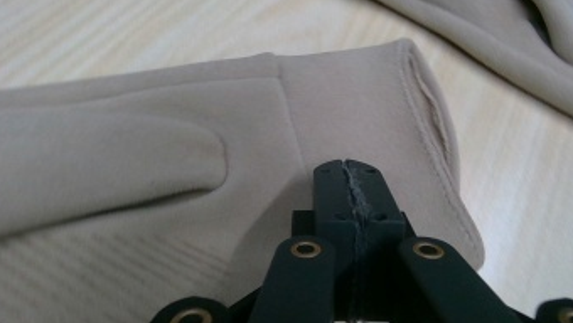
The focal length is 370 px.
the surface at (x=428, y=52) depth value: 6.0 in
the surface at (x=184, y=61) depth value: 5.4 in
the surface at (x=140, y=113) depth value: 4.2 in
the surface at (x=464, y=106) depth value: 5.5 in
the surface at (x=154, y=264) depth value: 3.5 in
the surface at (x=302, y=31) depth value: 5.9 in
